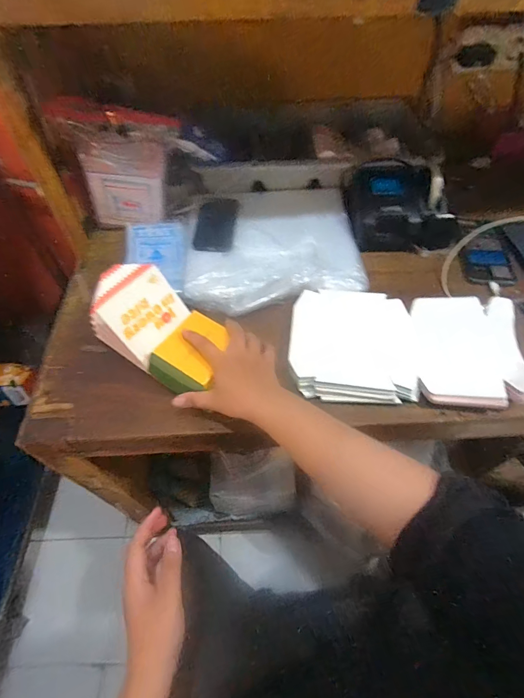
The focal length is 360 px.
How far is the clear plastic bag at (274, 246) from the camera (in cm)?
67.2
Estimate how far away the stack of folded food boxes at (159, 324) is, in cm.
49.3
